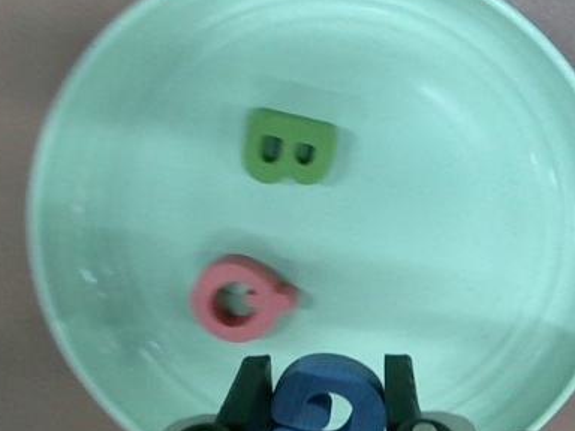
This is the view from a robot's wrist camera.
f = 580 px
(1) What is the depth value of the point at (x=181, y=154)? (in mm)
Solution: 212
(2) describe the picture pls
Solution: A wrist or gripper camera looks down at a mint green dish with a green B and a pink Q-shaped letter in it, while black gripper fingers hold a blue piece at the bottom edge.
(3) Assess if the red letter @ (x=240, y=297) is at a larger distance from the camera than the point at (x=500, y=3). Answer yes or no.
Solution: yes
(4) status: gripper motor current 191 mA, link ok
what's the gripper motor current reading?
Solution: The gripper motor current is 191 mA.
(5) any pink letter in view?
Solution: Yes, there's one.
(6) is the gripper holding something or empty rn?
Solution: It's holding a blue piece between its fingers.
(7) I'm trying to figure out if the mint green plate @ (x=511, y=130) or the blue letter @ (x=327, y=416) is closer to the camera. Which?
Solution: blue letter
